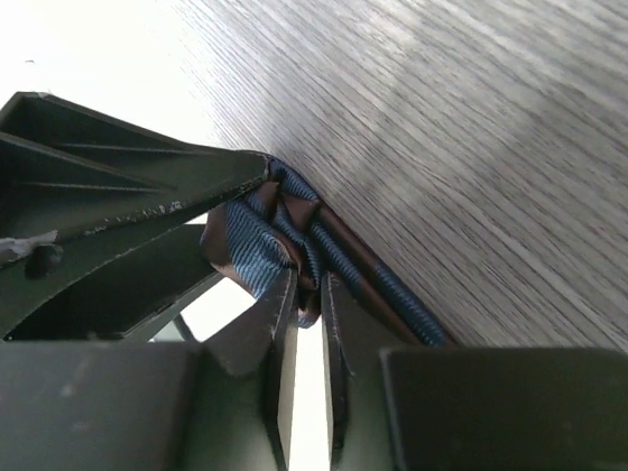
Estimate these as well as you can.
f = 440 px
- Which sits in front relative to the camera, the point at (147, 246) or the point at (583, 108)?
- The point at (583, 108)
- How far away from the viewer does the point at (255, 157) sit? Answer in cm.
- 15.4 centimeters
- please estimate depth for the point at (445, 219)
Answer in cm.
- 11.3 centimeters
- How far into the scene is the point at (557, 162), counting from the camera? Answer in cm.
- 8.6 centimeters
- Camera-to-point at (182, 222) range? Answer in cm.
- 13.6 centimeters
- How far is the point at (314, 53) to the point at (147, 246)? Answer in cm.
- 9.5 centimeters
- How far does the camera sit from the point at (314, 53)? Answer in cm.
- 13.1 centimeters
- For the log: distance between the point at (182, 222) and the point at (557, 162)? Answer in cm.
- 10.3 centimeters
